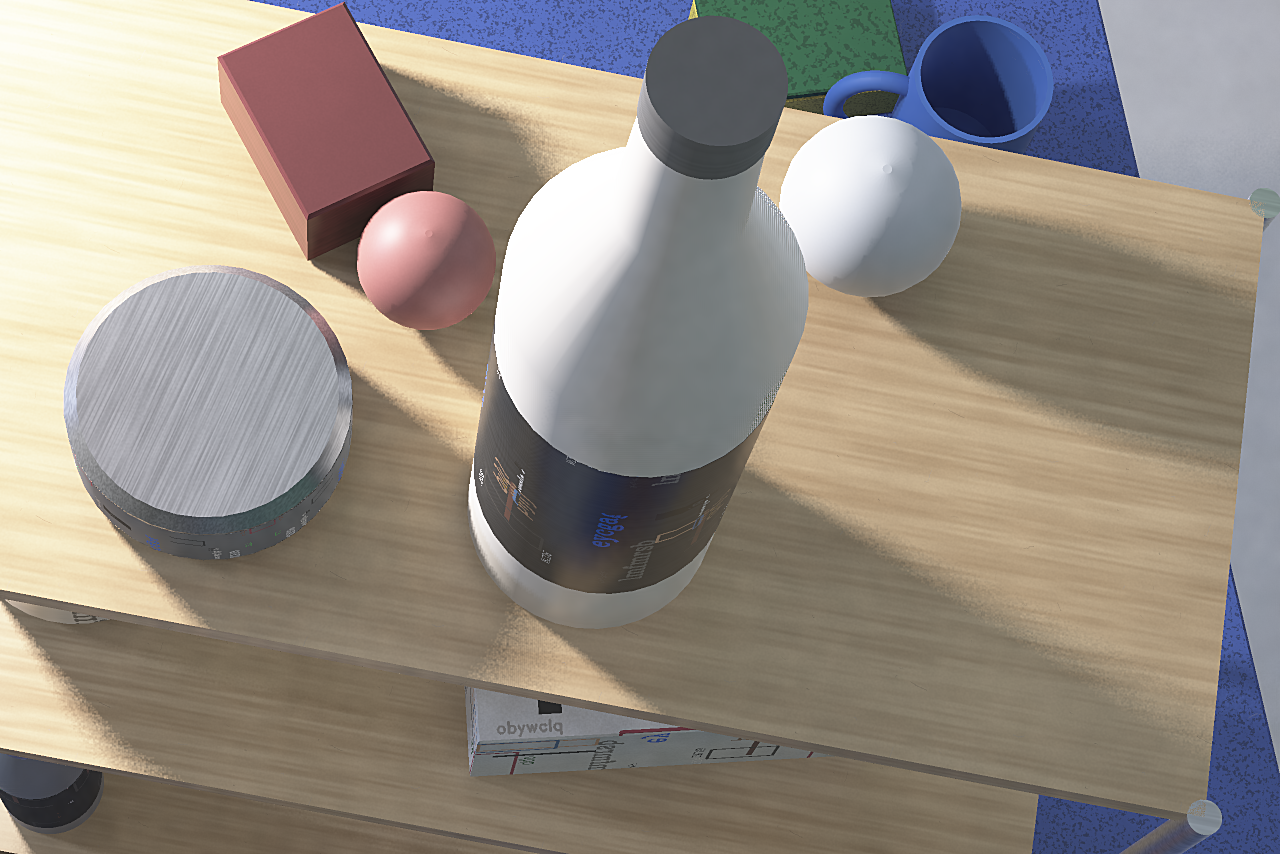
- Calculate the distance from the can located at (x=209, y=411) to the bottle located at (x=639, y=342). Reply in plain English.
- Around 21cm, point to point.
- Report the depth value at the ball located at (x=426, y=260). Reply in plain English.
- Maybe 84cm.
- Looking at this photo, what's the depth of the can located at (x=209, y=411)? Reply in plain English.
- It's about 83cm away.
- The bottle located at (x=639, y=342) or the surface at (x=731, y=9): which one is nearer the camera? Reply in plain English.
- The bottle located at (x=639, y=342) is in front.
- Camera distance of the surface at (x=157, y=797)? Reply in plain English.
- About 131cm.
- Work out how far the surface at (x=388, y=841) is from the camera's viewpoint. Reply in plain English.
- Depth: 131cm.
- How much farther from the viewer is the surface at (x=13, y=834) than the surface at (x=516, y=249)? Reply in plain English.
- It's 61cm farther away.
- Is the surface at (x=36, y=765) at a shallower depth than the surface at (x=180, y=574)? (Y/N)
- N
